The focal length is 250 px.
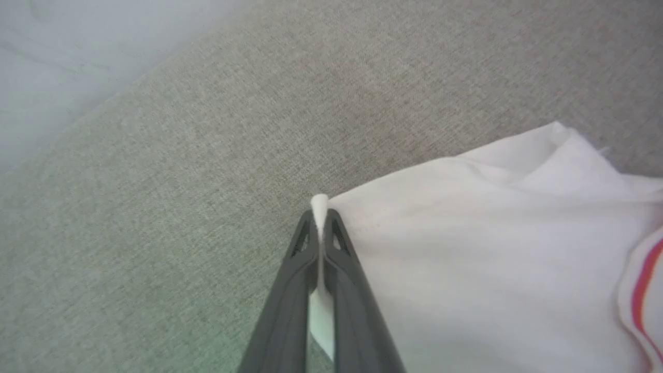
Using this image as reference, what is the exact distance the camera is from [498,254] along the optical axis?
0.299 ft

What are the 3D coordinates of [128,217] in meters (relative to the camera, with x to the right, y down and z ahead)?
(-0.091, 0.018, 0.114)

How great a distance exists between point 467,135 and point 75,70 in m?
0.32

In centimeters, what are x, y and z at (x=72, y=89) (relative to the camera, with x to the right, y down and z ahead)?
(-24.5, -8.6, 23.3)

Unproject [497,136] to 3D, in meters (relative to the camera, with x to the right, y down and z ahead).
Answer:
(0.071, -0.018, 0.106)

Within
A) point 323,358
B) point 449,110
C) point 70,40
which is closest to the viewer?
point 323,358

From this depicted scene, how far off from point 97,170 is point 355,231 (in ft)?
0.43

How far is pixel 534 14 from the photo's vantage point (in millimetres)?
123

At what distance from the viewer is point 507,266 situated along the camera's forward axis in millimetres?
90

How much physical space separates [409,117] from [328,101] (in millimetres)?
38

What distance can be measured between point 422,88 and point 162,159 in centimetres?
12.6

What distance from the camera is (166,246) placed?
0.354 feet

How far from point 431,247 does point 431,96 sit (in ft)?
0.22

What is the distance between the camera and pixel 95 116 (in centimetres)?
13.6

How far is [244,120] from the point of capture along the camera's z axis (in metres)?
0.12

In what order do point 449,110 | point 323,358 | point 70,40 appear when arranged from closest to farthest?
point 323,358 → point 449,110 → point 70,40

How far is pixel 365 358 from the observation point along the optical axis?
0.05 meters

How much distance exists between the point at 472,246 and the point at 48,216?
0.634 ft

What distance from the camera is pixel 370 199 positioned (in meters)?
0.10

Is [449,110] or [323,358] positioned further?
[449,110]

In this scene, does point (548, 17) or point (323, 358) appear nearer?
point (323, 358)

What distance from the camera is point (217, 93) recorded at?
0.13 metres
